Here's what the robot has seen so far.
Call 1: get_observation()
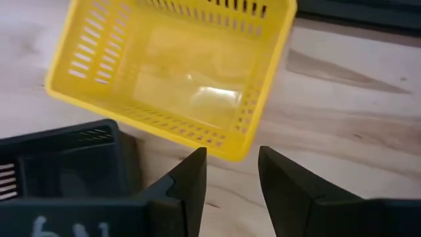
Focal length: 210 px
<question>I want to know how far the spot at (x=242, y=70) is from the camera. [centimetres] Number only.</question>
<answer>19.4</answer>
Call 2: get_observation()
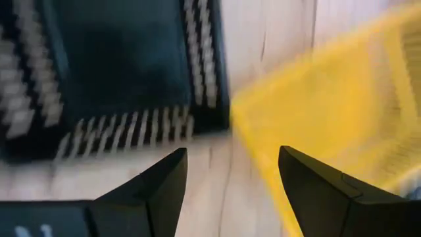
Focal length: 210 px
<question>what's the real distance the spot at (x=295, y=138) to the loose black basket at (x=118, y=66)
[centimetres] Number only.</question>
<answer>15.6</answer>
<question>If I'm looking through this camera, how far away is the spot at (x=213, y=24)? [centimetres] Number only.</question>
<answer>15.5</answer>
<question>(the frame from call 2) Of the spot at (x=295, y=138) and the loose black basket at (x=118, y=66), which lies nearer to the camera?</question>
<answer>loose black basket at (x=118, y=66)</answer>
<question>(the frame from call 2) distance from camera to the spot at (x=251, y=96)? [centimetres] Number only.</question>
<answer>17.4</answer>
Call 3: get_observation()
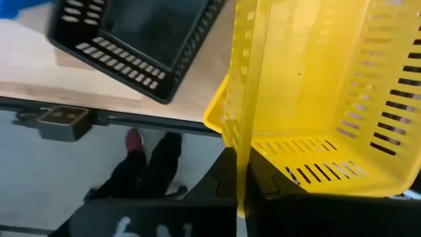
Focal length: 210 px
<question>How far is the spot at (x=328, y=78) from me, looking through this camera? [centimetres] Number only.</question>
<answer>18.5</answer>
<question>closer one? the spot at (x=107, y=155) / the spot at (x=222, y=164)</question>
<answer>spot at (x=222, y=164)</answer>
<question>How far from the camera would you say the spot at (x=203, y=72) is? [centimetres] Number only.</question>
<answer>27.9</answer>
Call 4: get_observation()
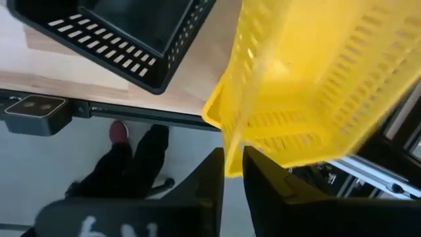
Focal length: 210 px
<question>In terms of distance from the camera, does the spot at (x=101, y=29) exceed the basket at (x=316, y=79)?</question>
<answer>no</answer>
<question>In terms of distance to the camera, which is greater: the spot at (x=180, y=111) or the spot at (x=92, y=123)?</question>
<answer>spot at (x=92, y=123)</answer>
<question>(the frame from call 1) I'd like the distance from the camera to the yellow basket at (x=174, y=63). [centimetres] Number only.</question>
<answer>20.5</answer>
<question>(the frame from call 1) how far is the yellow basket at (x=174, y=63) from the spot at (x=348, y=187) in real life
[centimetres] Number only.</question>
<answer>19.1</answer>
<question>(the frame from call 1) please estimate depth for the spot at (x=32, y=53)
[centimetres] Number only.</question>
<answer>22.8</answer>
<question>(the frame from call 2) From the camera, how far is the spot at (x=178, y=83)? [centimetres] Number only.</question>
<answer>15.9</answer>
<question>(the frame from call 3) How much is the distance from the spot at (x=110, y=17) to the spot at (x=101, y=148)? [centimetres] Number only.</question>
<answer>120.2</answer>
